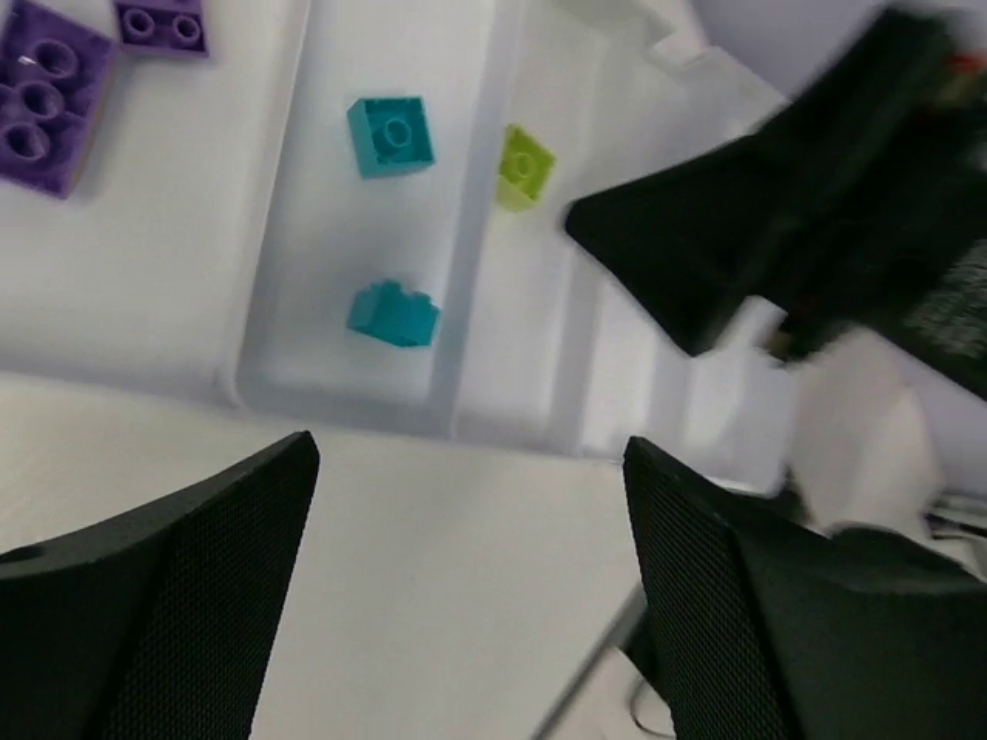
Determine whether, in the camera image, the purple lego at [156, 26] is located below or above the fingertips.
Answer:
Above
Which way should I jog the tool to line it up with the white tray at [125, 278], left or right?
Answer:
Left
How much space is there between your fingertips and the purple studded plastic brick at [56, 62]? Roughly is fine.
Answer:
217 mm
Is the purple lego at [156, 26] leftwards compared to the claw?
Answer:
Yes
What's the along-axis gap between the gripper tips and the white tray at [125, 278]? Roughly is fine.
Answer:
106 mm
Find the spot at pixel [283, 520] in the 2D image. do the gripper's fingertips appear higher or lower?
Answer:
Higher
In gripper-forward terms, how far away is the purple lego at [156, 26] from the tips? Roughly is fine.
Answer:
177 mm
